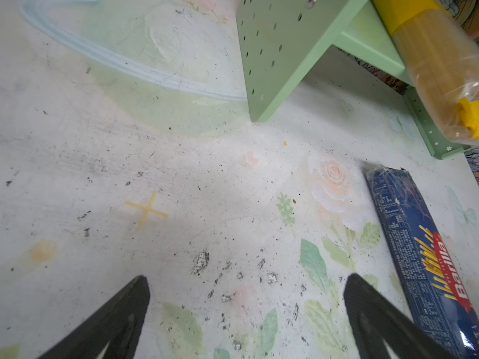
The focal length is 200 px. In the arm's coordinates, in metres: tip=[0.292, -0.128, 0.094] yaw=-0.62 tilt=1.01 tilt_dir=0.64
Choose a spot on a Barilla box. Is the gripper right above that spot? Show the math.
Barilla box: pixel (444, 314)
Spot straight below the gripper: (199, 287)
Error right in the picture ≈ 0.282 m
Error up in the picture ≈ -0.028 m
Picture right, in the arm's axes = (cos(yaw), sin(yaw)) = (cos(-0.62), sin(-0.62)) = (0.814, -0.581)
Picture up, in the arm's axes = (-sin(yaw), cos(yaw)) = (0.581, 0.814)
Move = error right · picture right + error up · picture up = 0.282 · (0.814, -0.581) + (-0.028) · (0.581, 0.814) = (0.213, -0.187) m
New position = tip + move = (0.292, -0.128) + (0.213, -0.187) = (0.505, -0.315) m
Length of the move = √(0.213² + (-0.187)²) = 0.283 m
Lined up (within 0.02 m)? 0.283 ≥ 0.02, so no
